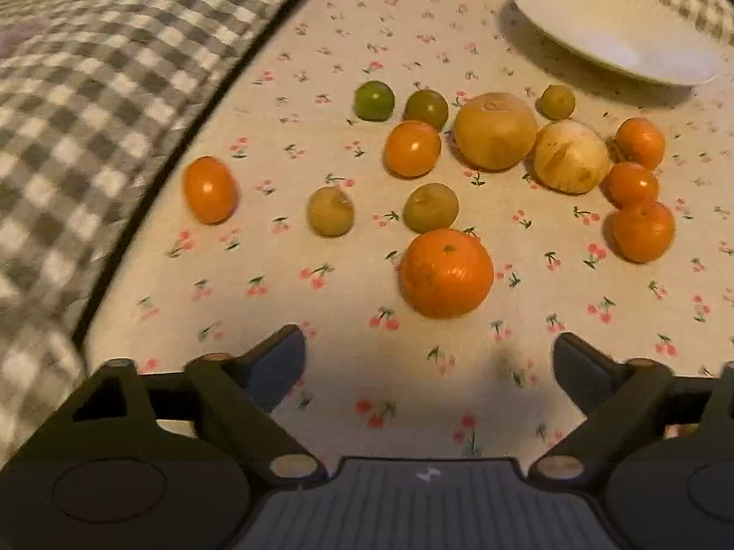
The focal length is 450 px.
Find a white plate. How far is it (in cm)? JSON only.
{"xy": [601, 19], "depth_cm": 41.7}
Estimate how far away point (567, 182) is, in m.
0.264
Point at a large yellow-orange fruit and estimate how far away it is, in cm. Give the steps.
Position in the image: (494, 129)
Edges: (458, 149), (532, 112)
Size in pixels = √((532 - 458)² + (149 - 112)²) = 83 px
Real size ≈ 5.1 cm
Distance from the camera = focal length · real size / size in pixels = 450 · 5.1 / 83 = 27.7 cm
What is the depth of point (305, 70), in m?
0.333
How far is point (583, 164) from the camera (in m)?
0.257
